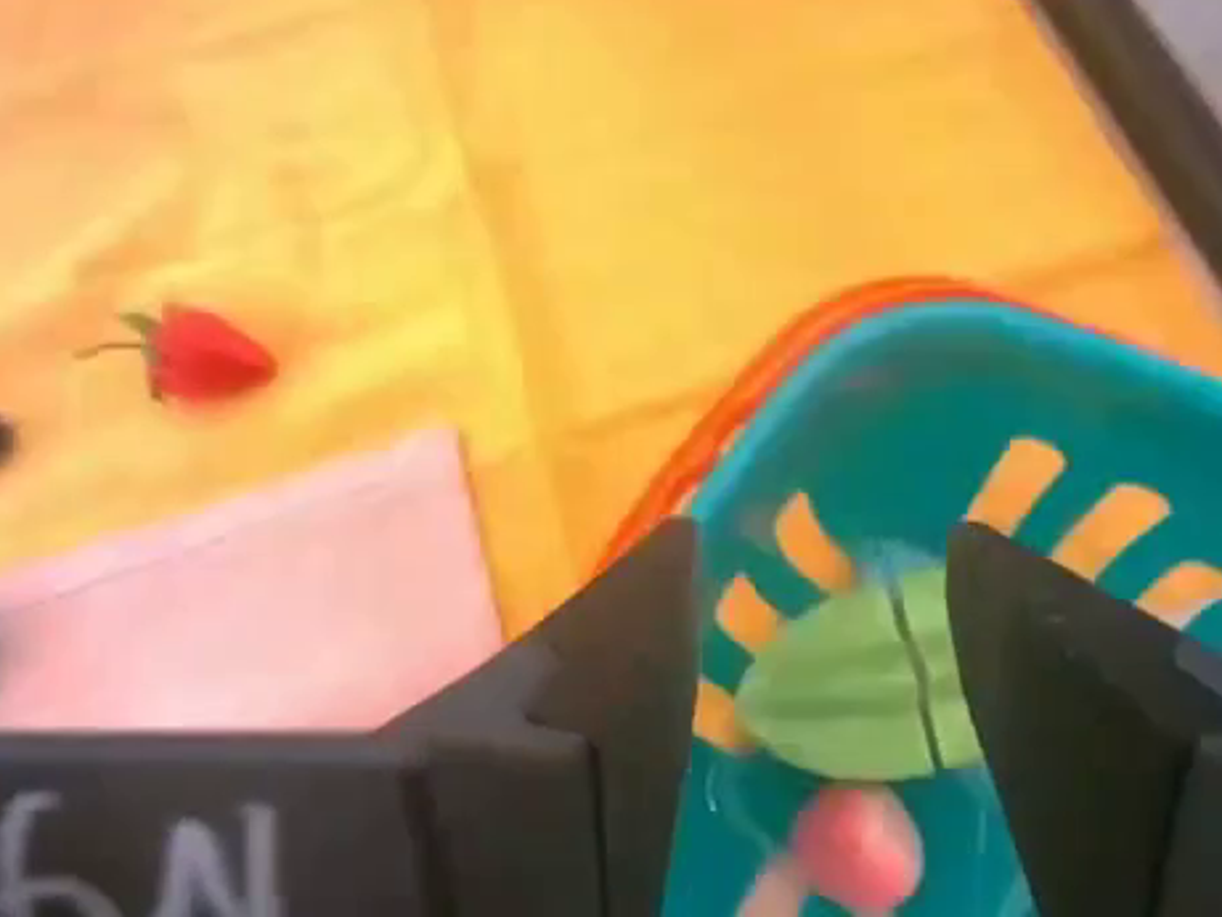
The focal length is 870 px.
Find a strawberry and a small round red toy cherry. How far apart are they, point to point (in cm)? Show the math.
Strawberry: at (208, 361), depth: about 28.3 cm
Small round red toy cherry: at (854, 833), depth: about 21.8 cm
Offset in the image plane: about 23.9 cm
Depth offset = 28.3 - 21.8 = 6.5 cm
Total distance = sqrt(offset in the image plane^2 + depth offset^2) = sqrt(23.9^2 + 6.5^2) = 24.8 cm
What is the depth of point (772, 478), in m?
0.202
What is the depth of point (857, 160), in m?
0.319
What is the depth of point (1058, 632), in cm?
7.6
